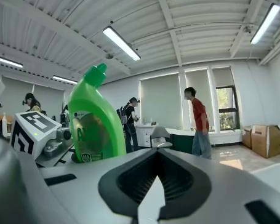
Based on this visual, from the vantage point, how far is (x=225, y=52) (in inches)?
68.42

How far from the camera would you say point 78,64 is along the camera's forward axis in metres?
2.74

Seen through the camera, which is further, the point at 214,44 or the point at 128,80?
the point at 128,80

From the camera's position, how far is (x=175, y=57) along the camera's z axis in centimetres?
245.1

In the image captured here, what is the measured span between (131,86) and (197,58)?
2567mm

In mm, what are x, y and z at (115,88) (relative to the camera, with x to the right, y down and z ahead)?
(-1098, -1023, 4022)

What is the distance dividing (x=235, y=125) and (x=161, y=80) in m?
2.98

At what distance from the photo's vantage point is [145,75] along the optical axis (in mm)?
3362

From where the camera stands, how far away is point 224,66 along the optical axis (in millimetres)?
2028

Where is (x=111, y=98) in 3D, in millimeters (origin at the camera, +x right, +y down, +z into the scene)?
(-1288, -571, 4098)

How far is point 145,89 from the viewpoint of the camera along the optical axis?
3.43 meters

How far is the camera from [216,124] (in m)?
2.13

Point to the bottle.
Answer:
(93, 118)

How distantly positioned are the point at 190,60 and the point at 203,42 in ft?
2.42

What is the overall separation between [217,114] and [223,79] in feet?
3.97

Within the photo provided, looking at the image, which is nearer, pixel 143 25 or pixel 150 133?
pixel 143 25

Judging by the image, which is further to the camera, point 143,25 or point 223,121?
point 223,121

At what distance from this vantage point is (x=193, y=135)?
1.91 m
